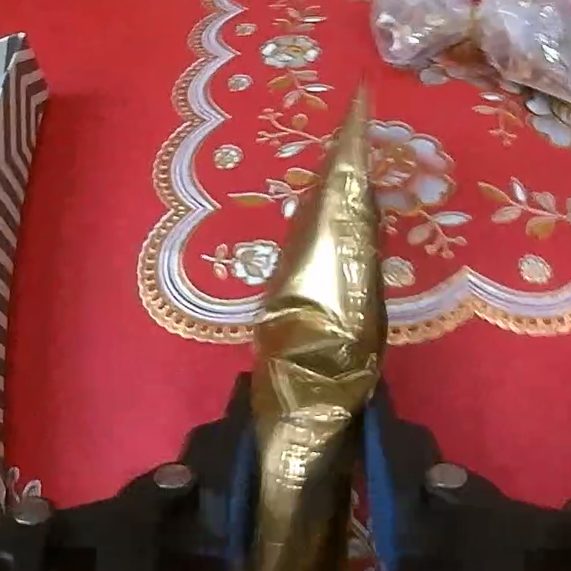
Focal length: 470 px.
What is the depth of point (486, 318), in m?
0.139
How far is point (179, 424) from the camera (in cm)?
12.5
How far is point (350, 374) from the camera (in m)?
0.102
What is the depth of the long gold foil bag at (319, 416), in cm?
10.3
